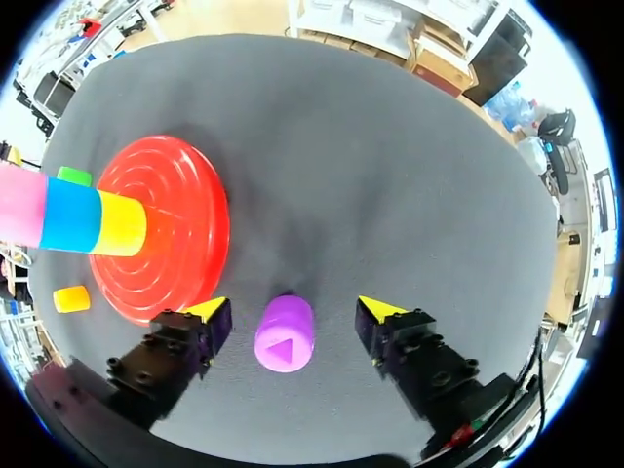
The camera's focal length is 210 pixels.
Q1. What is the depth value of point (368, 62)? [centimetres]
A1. 16.0 cm

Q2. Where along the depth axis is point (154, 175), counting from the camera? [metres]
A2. 0.127 m

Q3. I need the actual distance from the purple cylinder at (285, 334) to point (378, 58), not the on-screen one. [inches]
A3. 10.6 in

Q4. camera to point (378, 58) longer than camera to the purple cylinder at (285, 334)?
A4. yes

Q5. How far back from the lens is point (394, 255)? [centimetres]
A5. 14.5 cm

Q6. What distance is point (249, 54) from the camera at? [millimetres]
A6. 163 mm

